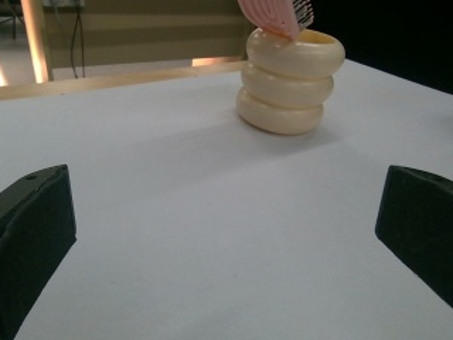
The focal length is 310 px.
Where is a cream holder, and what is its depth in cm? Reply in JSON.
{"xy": [289, 68], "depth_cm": 30.3}
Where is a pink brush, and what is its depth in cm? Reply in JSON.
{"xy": [283, 17], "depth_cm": 27.2}
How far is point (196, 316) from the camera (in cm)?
16.9
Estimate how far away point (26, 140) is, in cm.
29.3
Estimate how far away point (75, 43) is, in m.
1.406
